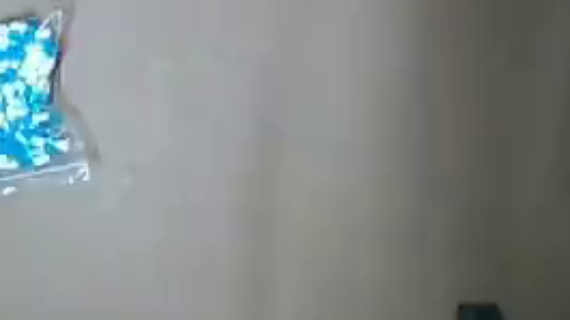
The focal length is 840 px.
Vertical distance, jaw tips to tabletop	487mm
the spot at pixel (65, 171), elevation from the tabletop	0mm
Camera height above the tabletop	634mm
